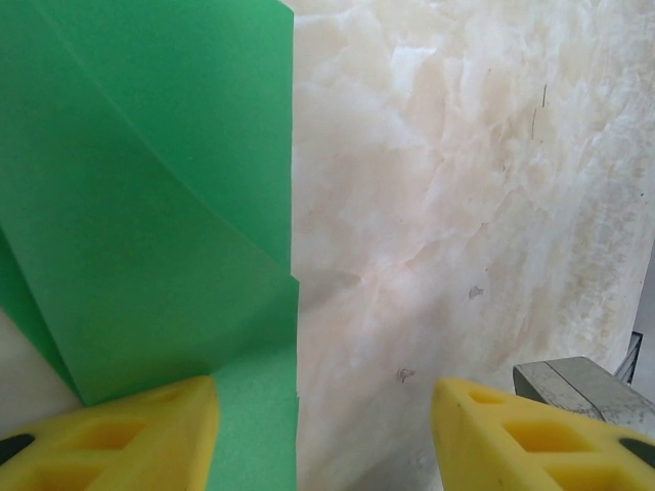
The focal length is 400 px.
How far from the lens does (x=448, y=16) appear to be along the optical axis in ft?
0.408

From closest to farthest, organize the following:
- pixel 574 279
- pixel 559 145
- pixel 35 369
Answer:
pixel 35 369 < pixel 559 145 < pixel 574 279

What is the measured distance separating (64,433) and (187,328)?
0.090 ft

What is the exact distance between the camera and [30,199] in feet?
0.203

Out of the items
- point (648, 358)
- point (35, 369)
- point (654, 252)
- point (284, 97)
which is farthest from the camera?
point (648, 358)

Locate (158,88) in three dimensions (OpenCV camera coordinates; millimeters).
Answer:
(-29, -29, 71)

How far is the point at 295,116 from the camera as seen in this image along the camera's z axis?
3.69 inches

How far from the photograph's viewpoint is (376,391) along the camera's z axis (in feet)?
0.465

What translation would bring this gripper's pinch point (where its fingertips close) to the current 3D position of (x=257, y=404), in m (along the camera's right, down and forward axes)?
(-0.017, 0.006, 0.010)

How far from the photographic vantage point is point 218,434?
0.315 ft

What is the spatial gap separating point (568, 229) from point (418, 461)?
0.169m

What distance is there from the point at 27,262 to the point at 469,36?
0.460 ft

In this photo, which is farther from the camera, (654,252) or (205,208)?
(654,252)

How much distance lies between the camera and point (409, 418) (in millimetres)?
163

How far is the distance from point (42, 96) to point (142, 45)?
0.018 metres

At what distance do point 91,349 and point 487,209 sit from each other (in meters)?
0.151

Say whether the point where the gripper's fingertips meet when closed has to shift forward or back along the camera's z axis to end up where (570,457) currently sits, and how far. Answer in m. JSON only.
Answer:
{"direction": "back", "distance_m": 0.035}

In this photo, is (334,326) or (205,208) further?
(334,326)

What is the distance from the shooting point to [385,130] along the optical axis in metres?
0.116

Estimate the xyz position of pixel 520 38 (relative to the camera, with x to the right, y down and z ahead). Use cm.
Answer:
(7.9, -8.3, 15.7)

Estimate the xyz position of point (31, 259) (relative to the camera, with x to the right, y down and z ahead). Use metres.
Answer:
(-0.047, 0.002, 0.064)

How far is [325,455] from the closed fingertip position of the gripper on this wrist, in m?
0.049

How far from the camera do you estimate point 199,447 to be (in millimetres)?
82

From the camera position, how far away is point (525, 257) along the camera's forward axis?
0.209m

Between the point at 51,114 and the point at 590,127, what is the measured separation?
0.268 metres

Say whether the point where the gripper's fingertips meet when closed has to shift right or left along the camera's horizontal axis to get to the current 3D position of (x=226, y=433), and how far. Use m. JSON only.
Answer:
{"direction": "left", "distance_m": 0.024}
